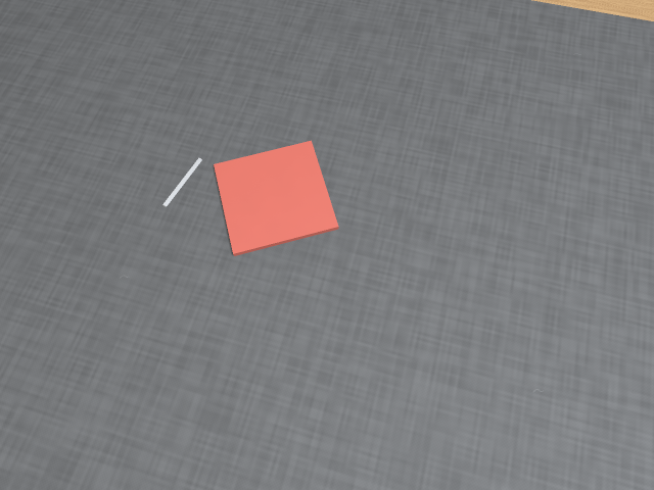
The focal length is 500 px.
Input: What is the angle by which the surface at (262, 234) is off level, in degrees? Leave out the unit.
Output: 0
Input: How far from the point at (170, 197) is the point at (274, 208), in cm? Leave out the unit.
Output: 8
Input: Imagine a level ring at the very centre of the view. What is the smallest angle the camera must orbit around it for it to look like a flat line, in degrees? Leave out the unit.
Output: 66
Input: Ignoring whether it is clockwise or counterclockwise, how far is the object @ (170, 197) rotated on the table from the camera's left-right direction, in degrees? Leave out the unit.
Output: 61
